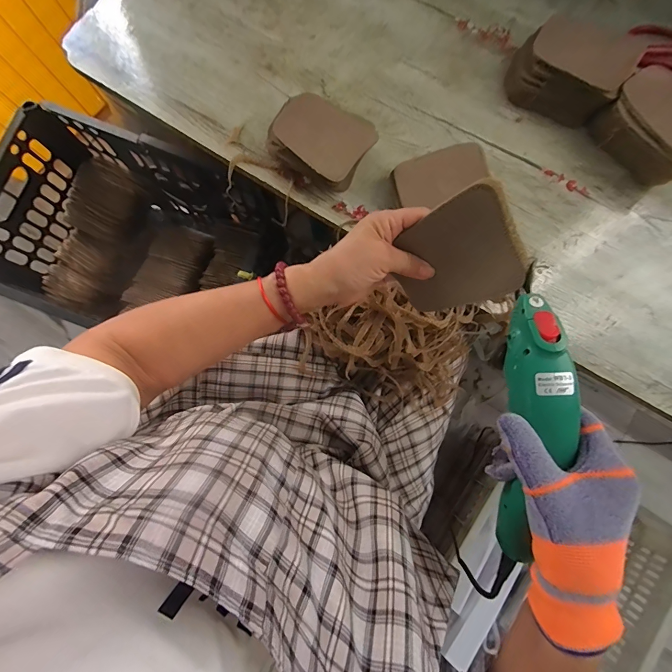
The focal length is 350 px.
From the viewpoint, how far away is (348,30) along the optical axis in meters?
0.534

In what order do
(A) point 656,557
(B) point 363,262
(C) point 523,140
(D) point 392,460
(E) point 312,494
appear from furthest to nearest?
(A) point 656,557
(C) point 523,140
(D) point 392,460
(B) point 363,262
(E) point 312,494

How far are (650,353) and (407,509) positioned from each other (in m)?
0.360

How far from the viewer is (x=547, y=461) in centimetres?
23.4

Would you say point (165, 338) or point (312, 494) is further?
point (165, 338)

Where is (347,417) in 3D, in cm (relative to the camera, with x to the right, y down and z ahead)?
(1.4, 9.8, 42.3)

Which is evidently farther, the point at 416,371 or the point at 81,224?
the point at 81,224

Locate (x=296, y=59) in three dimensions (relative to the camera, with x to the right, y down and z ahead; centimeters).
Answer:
(-5.8, -40.7, 52.1)

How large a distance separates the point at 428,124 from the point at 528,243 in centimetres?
21.9

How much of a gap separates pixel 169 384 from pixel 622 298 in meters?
0.544

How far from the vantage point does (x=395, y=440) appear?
1.460ft

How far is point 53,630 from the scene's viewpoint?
13.7 cm

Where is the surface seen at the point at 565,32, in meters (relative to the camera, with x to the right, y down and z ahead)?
(0.301, -0.398, 0.464)

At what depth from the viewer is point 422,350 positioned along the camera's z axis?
0.420 m

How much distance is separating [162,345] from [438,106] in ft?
1.607

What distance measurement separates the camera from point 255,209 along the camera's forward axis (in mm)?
663

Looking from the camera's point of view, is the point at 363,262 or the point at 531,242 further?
the point at 531,242

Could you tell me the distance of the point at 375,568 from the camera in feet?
0.782

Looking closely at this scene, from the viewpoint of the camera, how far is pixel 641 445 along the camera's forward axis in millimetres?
943

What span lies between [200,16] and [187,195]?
29.2 cm

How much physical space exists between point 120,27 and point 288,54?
0.811 ft

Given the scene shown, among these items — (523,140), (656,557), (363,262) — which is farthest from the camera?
(656,557)

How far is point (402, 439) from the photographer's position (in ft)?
1.477
